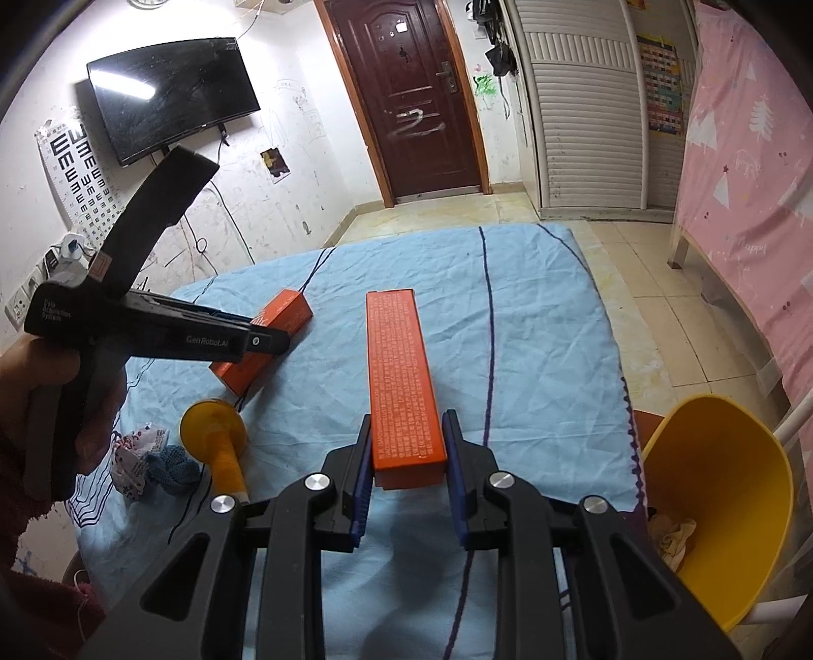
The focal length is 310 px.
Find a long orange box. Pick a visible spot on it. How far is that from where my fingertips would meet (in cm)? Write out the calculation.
Where the fingertips would meet: pixel (410, 432), depth: about 12.9 cm
Long orange box: pixel (399, 356), depth: about 12.5 cm
Forward = object depth - fingertip depth = 12.5 - 12.9 = -0.4 cm
Right of the fingertips: about -0.5 cm
Down from the fingertips: about -3.3 cm
Straight-line distance = sqrt(forward^2 + right^2 + down^2) = sqrt((-0.4)^2 + (-0.5)^2 + (-3.3)^2) = 3.4 cm
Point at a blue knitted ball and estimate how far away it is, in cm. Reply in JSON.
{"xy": [173, 470], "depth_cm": 13.6}
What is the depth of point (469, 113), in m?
1.79
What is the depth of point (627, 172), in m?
1.35
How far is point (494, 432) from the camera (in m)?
0.14
